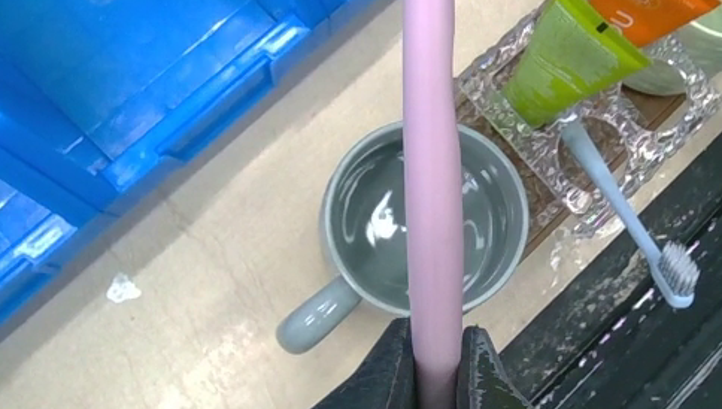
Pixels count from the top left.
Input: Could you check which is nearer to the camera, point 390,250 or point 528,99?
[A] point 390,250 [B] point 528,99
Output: B
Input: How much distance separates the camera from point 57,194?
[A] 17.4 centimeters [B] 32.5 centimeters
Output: B
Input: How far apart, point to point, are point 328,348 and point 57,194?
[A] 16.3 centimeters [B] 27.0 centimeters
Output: A
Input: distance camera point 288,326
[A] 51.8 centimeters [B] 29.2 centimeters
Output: B
